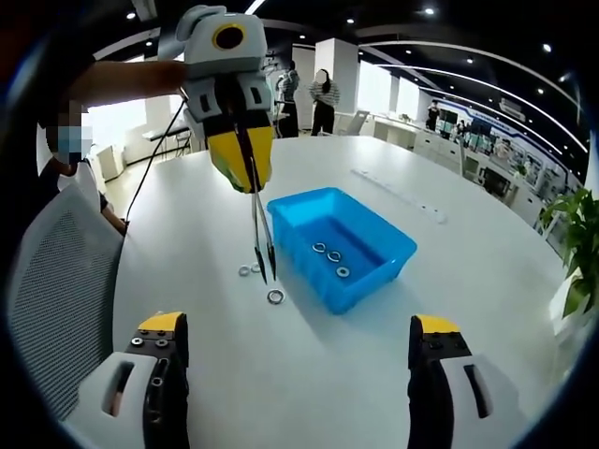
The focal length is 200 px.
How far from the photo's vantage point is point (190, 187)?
414 millimetres

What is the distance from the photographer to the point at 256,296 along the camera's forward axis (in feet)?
0.667

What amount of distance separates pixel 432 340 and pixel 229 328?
17.4cm

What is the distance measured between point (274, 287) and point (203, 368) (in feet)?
0.393

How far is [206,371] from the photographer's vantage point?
128 millimetres

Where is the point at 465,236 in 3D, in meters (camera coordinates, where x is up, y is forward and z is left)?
(-0.016, 0.312, -0.348)

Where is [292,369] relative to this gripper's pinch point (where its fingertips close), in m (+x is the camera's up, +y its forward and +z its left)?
(-0.062, 0.016, 0.012)

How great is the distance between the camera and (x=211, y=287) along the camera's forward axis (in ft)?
0.678

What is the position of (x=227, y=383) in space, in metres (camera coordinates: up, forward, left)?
(-0.134, 0.123, 0.063)

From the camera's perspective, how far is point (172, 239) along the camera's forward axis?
0.875 ft

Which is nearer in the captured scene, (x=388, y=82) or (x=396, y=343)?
(x=396, y=343)

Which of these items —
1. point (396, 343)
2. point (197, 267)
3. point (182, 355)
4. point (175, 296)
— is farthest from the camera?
point (197, 267)

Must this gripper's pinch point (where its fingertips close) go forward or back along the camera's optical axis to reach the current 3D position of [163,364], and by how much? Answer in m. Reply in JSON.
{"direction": "back", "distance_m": 0.075}

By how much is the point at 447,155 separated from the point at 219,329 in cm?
265.9

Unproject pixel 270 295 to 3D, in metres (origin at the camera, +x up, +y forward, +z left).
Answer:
(-0.073, 0.207, 0.034)

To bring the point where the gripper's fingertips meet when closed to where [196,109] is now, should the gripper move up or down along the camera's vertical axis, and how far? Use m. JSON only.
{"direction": "up", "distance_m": 0.156}

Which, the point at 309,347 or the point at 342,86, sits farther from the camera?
the point at 342,86

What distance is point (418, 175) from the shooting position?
0.572 meters

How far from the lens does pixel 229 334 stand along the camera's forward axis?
0.164 metres

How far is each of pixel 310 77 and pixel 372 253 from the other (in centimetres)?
478.4

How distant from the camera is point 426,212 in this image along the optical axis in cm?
37.1

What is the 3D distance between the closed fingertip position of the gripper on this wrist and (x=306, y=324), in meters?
0.065

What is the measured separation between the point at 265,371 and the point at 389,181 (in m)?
0.513

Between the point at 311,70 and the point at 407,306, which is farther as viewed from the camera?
the point at 311,70

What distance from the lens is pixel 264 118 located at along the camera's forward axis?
5.42 inches

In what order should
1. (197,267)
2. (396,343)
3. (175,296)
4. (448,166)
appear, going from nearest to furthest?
(396,343)
(175,296)
(197,267)
(448,166)

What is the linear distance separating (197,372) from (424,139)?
2.858 metres
